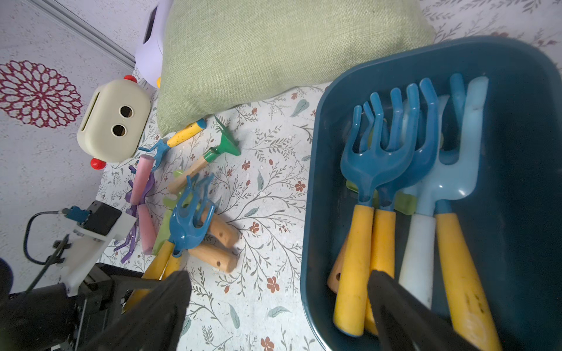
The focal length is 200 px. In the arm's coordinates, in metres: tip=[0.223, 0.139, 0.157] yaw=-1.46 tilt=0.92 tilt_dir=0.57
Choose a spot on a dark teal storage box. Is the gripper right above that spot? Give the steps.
Dark teal storage box: pixel (510, 215)
Where the gripper would land: (342, 263)
Gap right in the image: about 0.134 m
Gap up in the image: about 0.039 m
Image right, in the arm's axes = (cos(yaw), sin(yaw)) = (cos(-1.46), sin(-1.46)) = (0.111, -0.994)
Image up, in the arm's axes = (-sin(yaw), cos(yaw)) = (0.994, 0.111)
Move = gap right * image right + gap up * image up = 0.134 * (0.111, -0.994) + 0.039 * (0.994, 0.111) = (0.054, -0.129) m
Goal = tip + move = (0.223, 0.139) + (0.054, -0.129) = (0.277, 0.010) m
Distance to move = sqrt(0.054^2 + (-0.129)^2) = 0.140 m
Lined up (within 0.02 m)? 0.140 >= 0.02, so no
